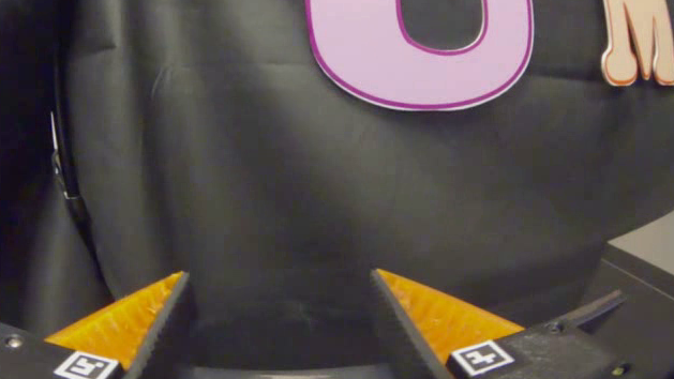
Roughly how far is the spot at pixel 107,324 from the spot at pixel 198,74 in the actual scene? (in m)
0.323
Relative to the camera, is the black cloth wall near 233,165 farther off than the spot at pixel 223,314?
No
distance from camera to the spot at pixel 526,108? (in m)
0.373
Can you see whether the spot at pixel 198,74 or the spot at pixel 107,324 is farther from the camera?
spot at pixel 198,74
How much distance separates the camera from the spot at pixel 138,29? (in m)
0.289
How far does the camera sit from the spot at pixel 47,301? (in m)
0.271
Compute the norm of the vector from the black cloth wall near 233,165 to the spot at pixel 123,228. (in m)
0.151
